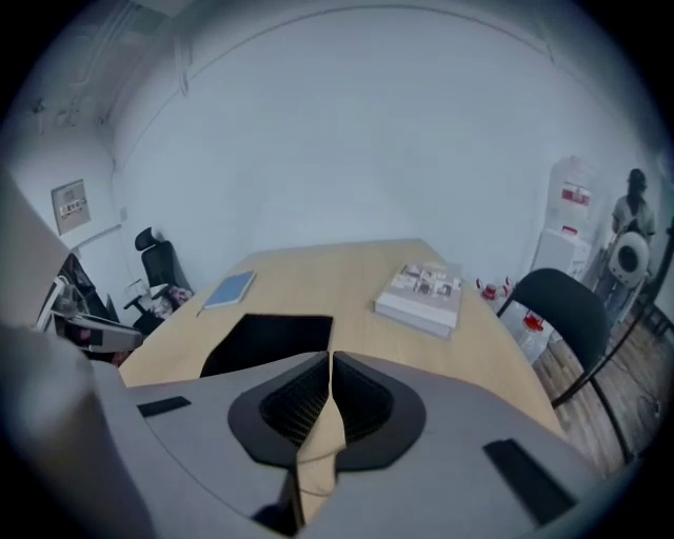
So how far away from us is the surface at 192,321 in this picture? 0.375 metres.
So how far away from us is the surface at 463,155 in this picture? 0.531 metres.
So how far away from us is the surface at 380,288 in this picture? 0.426 metres.
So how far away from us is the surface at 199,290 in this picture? 1.207 metres.
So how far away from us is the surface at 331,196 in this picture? 0.742 metres.
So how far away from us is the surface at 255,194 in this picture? 0.782 metres.
